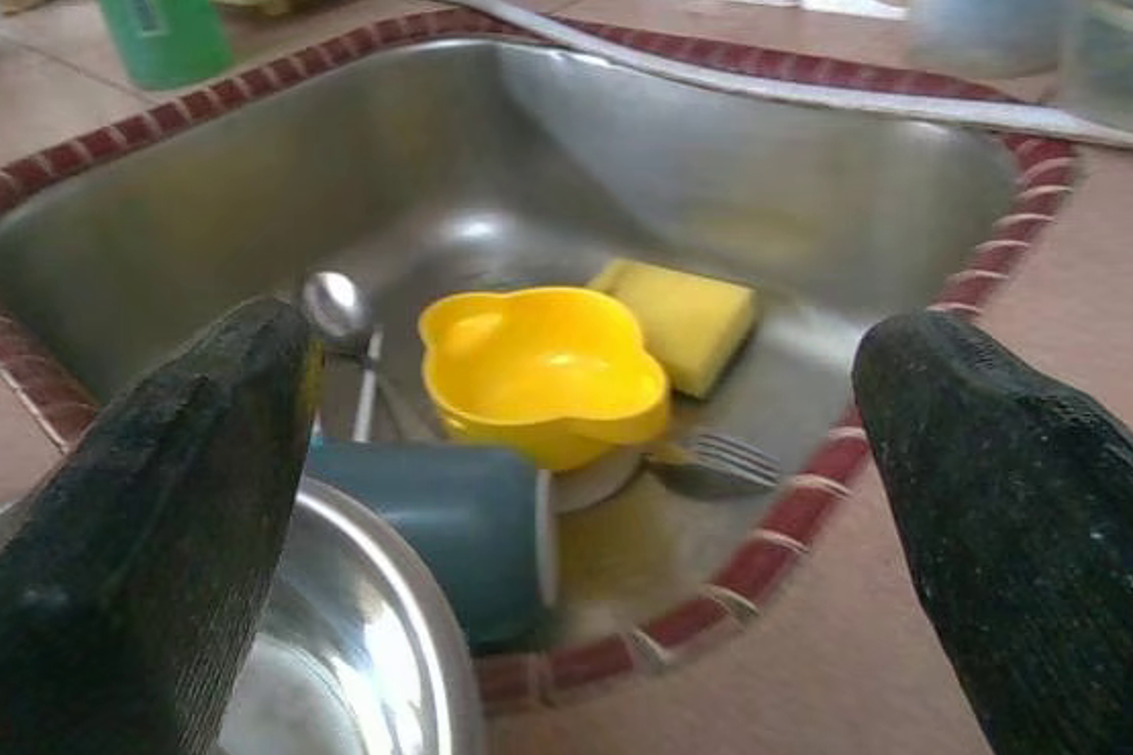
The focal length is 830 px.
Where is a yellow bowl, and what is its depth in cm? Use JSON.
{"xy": [542, 362], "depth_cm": 41.8}
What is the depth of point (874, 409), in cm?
9.6
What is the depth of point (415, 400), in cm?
46.0
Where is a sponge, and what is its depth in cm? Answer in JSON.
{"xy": [680, 319], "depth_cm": 44.3}
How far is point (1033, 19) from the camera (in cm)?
32.0
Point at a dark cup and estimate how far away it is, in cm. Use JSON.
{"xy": [446, 511], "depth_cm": 29.6}
